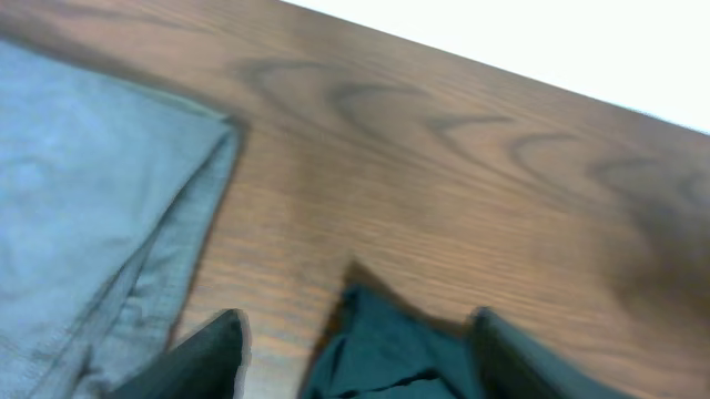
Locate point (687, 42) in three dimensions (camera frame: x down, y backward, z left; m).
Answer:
(-0.157, -0.355, -0.327)

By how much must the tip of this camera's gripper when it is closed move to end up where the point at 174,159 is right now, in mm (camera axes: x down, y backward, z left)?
(-62, -154, 127)

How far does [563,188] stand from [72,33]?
509 mm

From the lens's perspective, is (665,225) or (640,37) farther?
(665,225)

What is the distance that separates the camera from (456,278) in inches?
13.45

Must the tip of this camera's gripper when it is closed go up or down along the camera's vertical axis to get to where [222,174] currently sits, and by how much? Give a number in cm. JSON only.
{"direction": "up", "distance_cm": 5.4}

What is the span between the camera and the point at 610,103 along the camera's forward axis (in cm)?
44.9

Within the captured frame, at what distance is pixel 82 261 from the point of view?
0.733 ft

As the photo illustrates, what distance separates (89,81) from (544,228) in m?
0.42

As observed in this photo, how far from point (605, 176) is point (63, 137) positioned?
51.7 centimetres

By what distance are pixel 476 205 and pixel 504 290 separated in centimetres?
8.7

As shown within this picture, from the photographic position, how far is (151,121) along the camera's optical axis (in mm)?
252

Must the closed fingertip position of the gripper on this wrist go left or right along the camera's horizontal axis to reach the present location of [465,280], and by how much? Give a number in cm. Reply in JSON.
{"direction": "right", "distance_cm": 10.3}

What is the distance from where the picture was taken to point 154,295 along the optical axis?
255mm

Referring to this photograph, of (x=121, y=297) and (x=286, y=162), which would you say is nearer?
(x=121, y=297)

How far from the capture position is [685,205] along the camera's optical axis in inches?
17.02

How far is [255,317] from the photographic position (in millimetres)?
293

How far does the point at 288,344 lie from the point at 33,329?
164mm

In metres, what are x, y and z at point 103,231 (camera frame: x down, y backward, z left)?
(0.020, -0.229, 0.163)

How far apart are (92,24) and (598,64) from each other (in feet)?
1.70

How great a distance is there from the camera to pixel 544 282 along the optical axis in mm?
362

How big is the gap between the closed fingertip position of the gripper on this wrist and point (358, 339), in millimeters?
222

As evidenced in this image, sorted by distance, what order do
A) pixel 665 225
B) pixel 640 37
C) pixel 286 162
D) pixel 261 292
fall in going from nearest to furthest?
pixel 261 292 → pixel 286 162 → pixel 640 37 → pixel 665 225

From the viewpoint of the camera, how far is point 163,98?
307mm

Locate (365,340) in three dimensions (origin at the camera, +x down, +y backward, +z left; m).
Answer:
(0.118, -0.302, -0.006)

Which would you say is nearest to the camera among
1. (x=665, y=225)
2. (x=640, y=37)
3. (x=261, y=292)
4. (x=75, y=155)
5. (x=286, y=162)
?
(x=75, y=155)
